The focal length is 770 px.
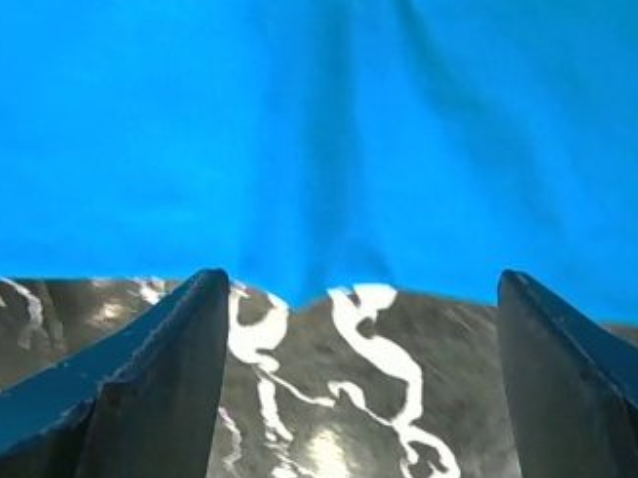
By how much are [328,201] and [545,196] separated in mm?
63

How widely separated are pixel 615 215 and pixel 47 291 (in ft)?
0.634

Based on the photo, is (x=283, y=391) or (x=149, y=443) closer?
(x=149, y=443)

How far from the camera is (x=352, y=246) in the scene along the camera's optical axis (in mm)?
233

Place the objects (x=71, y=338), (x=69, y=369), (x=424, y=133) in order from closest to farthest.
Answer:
1. (x=69, y=369)
2. (x=424, y=133)
3. (x=71, y=338)

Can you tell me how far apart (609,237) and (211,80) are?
0.405 ft

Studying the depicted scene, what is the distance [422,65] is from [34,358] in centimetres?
18.6

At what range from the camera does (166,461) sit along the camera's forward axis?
0.358 feet

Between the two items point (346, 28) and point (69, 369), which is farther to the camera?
point (346, 28)

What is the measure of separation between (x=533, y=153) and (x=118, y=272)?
141mm

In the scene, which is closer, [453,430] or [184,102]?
[184,102]

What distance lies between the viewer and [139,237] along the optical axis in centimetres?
25.3

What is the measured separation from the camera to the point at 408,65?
0.205 meters

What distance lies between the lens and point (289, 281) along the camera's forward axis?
23.2 cm

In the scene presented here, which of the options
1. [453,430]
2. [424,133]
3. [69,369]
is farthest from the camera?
[453,430]

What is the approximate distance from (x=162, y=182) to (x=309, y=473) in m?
0.123

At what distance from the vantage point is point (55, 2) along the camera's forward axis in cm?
22.2

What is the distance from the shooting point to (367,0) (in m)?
0.200

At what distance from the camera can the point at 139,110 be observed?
0.233 metres

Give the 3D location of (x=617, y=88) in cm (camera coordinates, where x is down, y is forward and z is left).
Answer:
(-4.0, 19.5, -7.9)

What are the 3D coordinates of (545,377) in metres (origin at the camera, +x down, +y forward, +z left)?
(0.020, 0.110, -0.033)

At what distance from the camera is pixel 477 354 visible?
24.7 cm

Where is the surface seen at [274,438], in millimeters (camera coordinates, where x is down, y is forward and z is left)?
(72, 285, 16)
